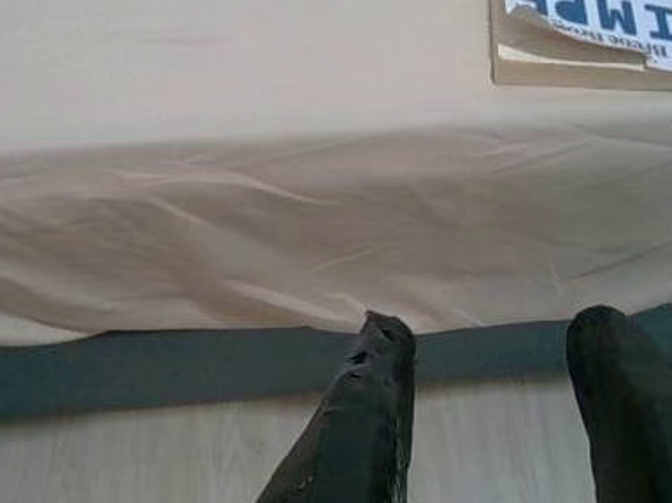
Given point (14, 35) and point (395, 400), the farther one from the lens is point (14, 35).
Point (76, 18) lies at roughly 59.5 cm from the camera.
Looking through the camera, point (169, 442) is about 81.8 cm away.
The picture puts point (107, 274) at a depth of 60.6 cm.
